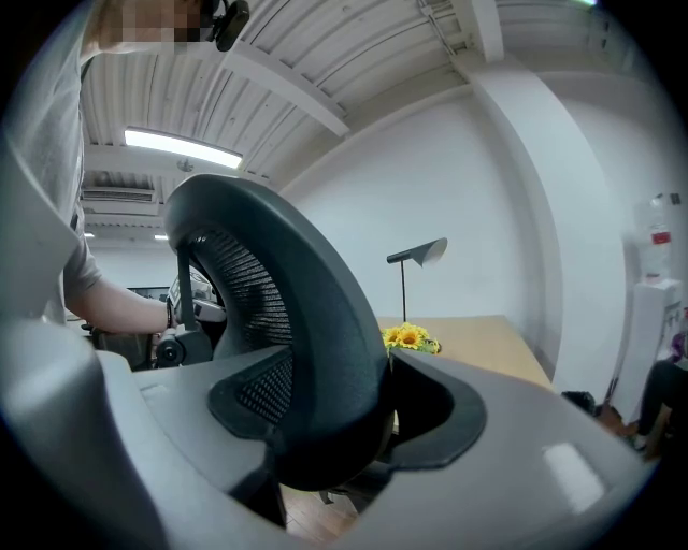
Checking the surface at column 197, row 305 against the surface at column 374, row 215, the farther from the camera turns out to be the surface at column 374, row 215.
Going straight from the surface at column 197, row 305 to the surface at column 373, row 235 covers 1.34 m.
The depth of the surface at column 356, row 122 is 1.33 m.
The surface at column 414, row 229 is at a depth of 1.19 m.
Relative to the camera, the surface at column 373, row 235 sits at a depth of 1.41 m.
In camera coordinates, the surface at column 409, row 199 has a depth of 1.20 m.
